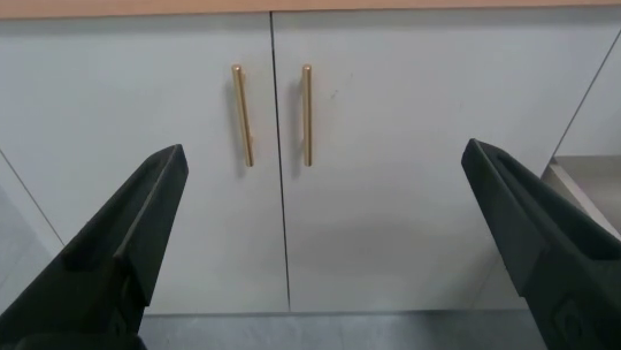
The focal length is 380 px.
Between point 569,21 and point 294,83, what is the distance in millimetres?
288

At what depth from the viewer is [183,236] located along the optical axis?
0.577 m

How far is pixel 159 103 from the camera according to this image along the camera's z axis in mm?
416

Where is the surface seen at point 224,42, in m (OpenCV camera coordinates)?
(-0.087, -0.134, 0.372)

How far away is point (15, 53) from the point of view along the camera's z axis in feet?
1.211

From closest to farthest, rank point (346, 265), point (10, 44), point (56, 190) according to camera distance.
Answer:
point (10, 44) < point (56, 190) < point (346, 265)

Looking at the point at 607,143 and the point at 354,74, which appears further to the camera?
the point at 607,143

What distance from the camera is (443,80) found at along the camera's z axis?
419 millimetres

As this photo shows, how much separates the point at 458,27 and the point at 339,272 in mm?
443

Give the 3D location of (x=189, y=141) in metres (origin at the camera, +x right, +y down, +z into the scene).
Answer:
(-0.149, -0.042, 0.454)

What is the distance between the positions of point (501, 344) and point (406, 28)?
764 millimetres

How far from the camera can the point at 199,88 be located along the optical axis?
1.329 feet

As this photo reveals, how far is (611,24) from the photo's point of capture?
38.8 centimetres

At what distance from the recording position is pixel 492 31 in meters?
0.384

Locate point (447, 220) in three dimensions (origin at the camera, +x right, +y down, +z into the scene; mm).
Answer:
(213, 70, 589)

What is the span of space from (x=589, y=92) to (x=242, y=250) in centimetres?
51.8

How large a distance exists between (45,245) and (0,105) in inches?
12.07

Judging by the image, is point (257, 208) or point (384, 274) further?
point (384, 274)

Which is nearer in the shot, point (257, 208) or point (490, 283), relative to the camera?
point (257, 208)

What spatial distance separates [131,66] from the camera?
0.383m

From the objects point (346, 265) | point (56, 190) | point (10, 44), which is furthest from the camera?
point (346, 265)

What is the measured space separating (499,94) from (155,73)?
1.271 feet

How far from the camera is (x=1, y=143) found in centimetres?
44.6
